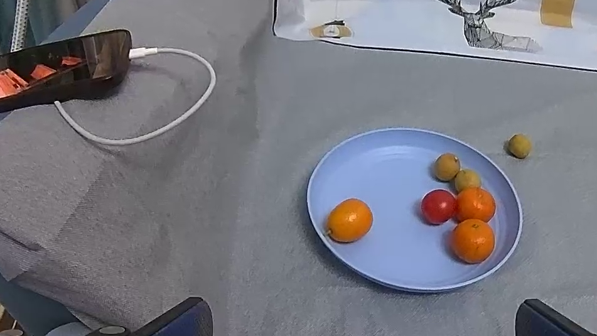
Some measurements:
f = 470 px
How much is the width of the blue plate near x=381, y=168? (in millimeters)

Roughly 193 mm.

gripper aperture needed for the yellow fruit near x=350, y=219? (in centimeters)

Roughly 4.0 cm.

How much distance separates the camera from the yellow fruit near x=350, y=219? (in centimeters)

Roughly 38.6 cm.

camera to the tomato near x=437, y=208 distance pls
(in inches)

Roughly 16.1 in.

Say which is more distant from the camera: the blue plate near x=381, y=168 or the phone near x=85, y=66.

The blue plate.

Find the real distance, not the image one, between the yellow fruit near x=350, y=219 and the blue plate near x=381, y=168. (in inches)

Roughly 3.6 in.

